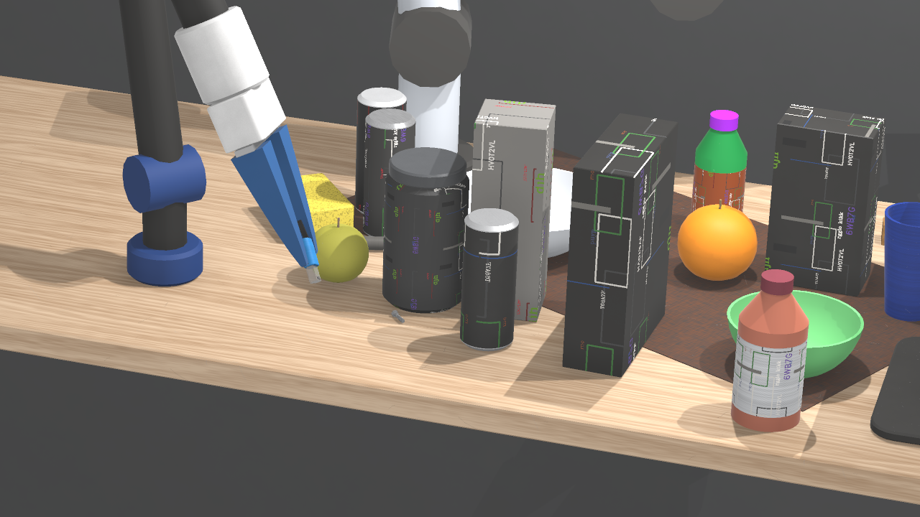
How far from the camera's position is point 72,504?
157.76 inches

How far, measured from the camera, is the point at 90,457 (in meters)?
3.967

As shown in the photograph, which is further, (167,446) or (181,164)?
(167,446)

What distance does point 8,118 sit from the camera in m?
3.306

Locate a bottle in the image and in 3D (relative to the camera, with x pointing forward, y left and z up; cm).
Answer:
[770, 357], at (261.2, -28.7, -9.1)

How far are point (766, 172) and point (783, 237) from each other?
1.928 ft

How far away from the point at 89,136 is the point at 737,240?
31.73 inches

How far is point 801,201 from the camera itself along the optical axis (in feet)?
9.537

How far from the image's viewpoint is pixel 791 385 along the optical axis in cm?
263.0

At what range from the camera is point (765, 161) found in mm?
3503

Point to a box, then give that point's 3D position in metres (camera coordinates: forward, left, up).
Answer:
[619,243], at (2.681, -0.151, 0.014)

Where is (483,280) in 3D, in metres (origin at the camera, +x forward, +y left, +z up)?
(2.746, -0.023, -0.021)

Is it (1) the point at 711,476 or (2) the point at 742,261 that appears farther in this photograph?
(1) the point at 711,476

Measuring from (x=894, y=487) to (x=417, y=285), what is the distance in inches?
21.20

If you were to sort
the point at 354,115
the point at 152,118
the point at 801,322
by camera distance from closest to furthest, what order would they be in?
the point at 801,322, the point at 152,118, the point at 354,115

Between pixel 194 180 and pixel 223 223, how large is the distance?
183 millimetres

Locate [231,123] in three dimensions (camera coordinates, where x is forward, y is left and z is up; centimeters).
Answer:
(259.4, 21.0, 12.4)

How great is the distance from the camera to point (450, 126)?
3126 mm

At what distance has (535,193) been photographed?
278.8 centimetres
